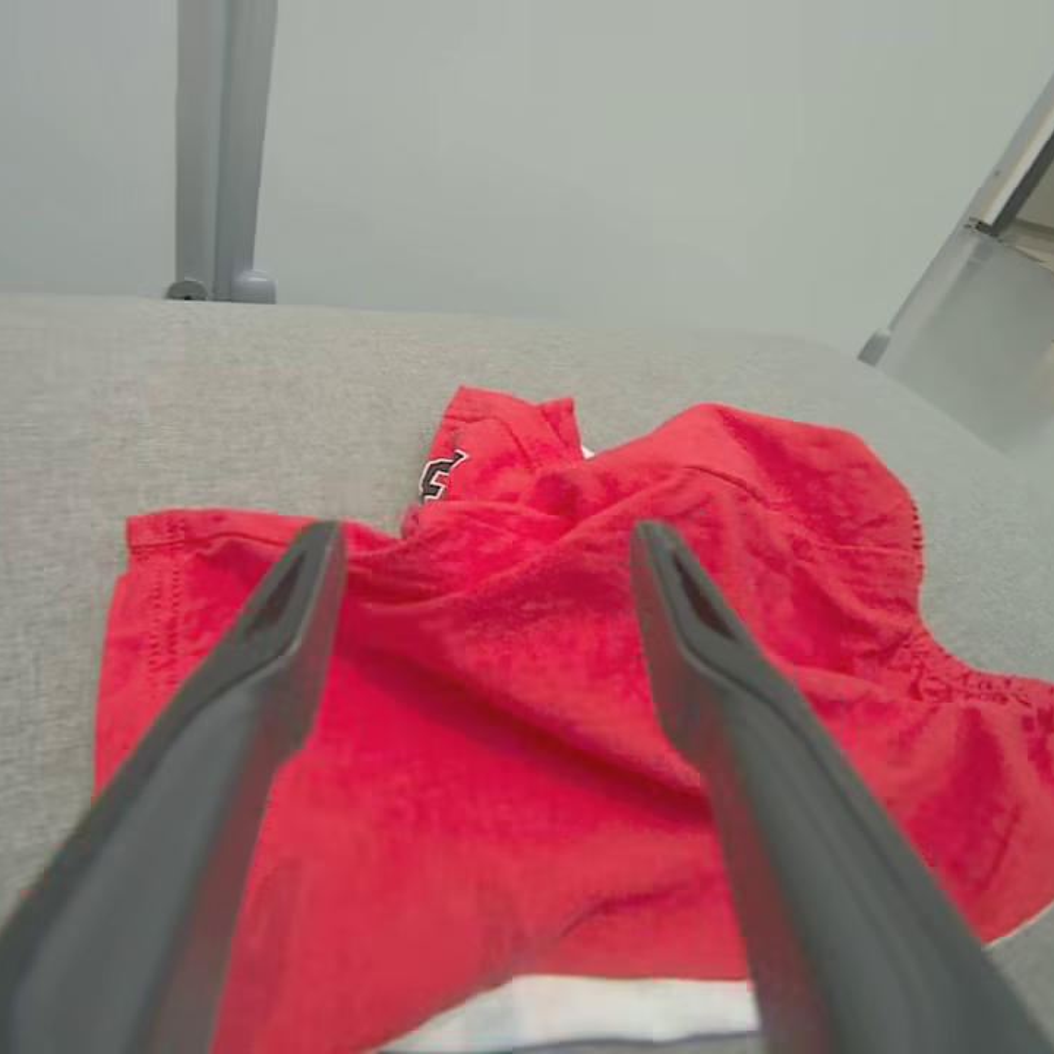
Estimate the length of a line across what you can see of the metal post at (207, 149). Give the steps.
Physical size: about 6.6 cm
Edge pixels: (176, 148), (262, 151)
Size in the image = sqrt((262 - 176)^2 + (151 - 148)^2) = 86 px
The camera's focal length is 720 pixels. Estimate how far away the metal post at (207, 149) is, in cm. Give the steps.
Depth = focal length * physical size / size in the image = 720 * 6.6 / 86 = 55.3 cm
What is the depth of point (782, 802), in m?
0.068
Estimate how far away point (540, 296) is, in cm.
79.2
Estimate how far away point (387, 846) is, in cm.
15.7
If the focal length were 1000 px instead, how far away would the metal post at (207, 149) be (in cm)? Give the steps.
Depth = focal length * physical size / size in the image = 1000 * 6.6 / 86 = 76.7 cm
